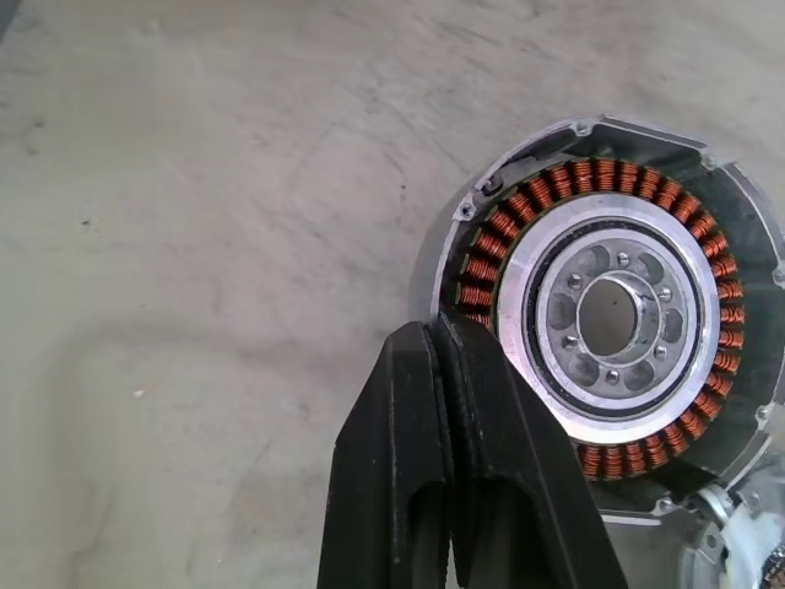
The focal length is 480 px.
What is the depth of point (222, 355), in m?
0.13
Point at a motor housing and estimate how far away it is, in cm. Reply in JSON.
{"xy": [613, 315], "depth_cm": 11.7}
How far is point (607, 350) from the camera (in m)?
0.12
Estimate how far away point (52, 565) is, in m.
0.10
